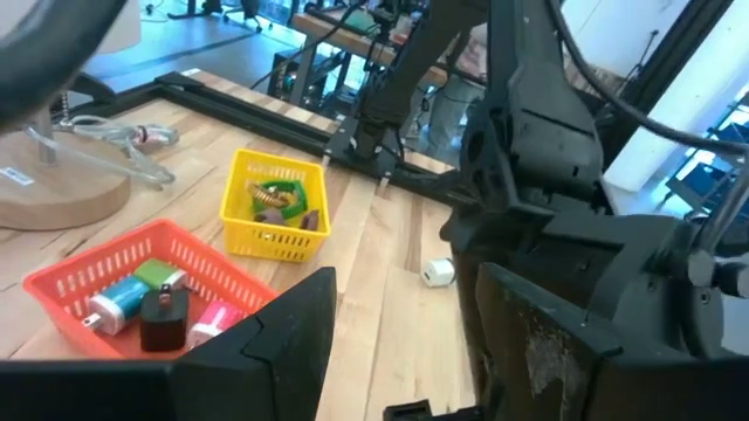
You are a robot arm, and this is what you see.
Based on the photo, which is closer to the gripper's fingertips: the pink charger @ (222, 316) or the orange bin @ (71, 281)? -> The pink charger
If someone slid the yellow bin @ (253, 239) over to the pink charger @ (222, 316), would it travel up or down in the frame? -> Down
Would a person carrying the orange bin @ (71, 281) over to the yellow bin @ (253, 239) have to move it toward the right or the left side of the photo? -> Right
